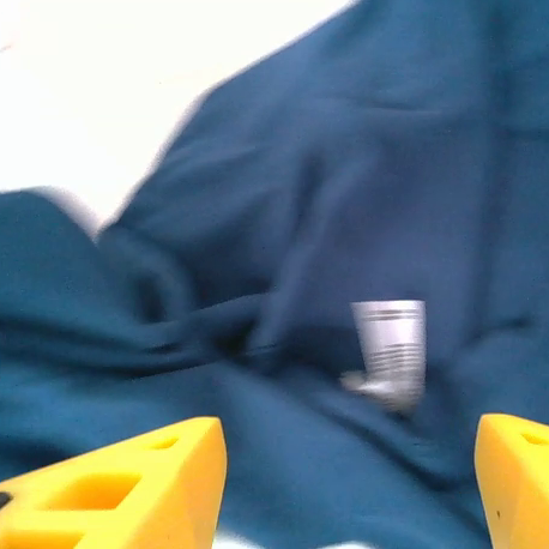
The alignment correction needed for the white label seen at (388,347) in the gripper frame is 0.02 m to the right and 0.06 m down.
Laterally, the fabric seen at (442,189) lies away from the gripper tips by 0.05 m to the right.
